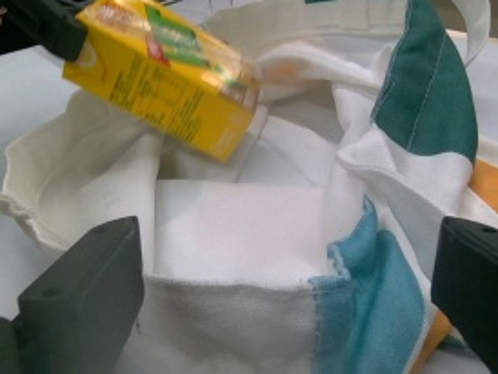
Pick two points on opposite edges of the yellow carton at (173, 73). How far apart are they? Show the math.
Real size ≈ 10.3 cm
Edge pixels: (88, 28), (251, 116)
Size in pixels = √((251 − 88)² + (116 − 28)²) = 185 px
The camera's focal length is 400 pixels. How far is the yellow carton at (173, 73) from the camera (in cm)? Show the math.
Depth = focal length × real size ÷ size in pixels = 400 × 10.3 ÷ 185 = 22.3 cm
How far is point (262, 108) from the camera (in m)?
0.322
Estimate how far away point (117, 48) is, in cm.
21.9
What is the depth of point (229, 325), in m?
0.110
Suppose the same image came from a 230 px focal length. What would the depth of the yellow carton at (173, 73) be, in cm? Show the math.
Depth = focal length × real size ÷ size in pixels = 230 × 10.3 ÷ 185 = 12.8 cm
